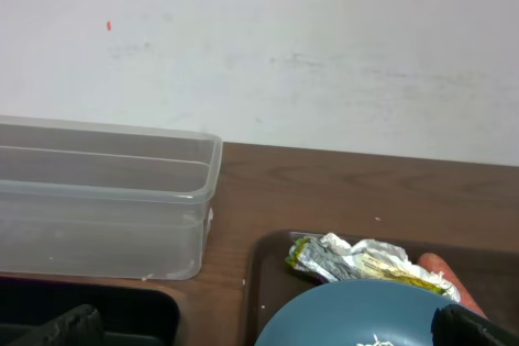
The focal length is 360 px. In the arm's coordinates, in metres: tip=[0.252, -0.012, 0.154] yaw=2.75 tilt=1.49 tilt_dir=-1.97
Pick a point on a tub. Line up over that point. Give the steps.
Tub: at (67, 209)
Going straight down, the gripper lands: below the image
Offset right in the image ≈ -0.147 m
Offset up in the image ≈ 0.171 m
Image right, in the arm's axes = (cos(yaw), sin(yaw)) = (cos(2.75), sin(2.75)) = (-0.924, 0.382)
Image up, in the arm's axes = (-sin(yaw), cos(yaw)) = (-0.382, -0.924)
Move = offset right × image right + offset up × image up = -0.147 × (-0.924, 0.382) + 0.171 × (-0.382, -0.924) = (0.071, -0.214) m
Goal = tip + move = (0.252, -0.012) + (0.071, -0.214) = (0.323, -0.226) m
Length of the move = √(0.071² + (-0.214)²) = 0.225 m
Lined up before the move (within 0.02 m)? 0.225 ≥ 0.02, so no
